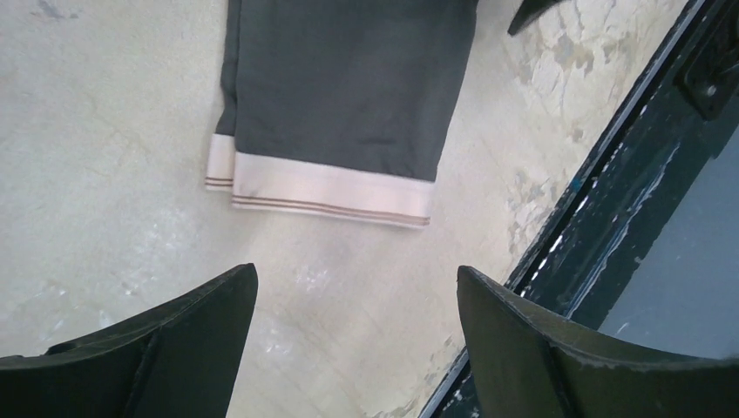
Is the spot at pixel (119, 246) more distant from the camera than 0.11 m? Yes
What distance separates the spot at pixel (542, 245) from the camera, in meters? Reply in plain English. In this image, the depth of the spot at pixel (542, 245) is roughly 0.353 m.
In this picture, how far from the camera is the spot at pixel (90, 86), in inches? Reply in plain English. The distance between the lens and the spot at pixel (90, 86) is 8.3 in.
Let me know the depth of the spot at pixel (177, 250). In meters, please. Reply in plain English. The camera is separated from the spot at pixel (177, 250) by 0.242 m.
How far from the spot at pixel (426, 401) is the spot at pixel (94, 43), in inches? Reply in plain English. The distance of the spot at pixel (94, 43) from the spot at pixel (426, 401) is about 14.1 in.
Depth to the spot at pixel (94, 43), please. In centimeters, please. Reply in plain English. The spot at pixel (94, 43) sits 20.9 cm from the camera.
